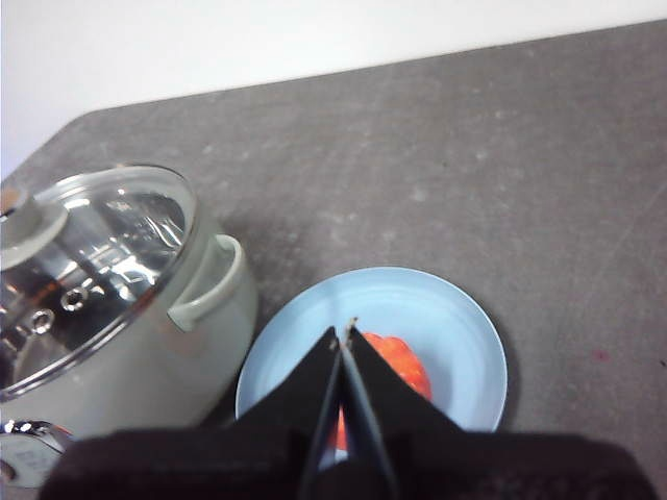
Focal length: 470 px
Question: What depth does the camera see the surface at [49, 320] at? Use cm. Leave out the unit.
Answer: 42.5

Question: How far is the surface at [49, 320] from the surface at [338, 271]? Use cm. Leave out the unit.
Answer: 26.5

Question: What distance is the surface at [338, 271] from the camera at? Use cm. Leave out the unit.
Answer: 46.3

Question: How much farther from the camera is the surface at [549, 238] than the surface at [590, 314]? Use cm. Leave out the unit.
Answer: 6.1

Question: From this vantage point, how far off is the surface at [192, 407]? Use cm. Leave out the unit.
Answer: 34.1

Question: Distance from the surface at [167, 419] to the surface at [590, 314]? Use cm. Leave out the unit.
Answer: 31.8

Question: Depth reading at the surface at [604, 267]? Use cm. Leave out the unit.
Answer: 38.2

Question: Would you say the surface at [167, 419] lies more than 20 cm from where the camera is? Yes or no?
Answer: yes

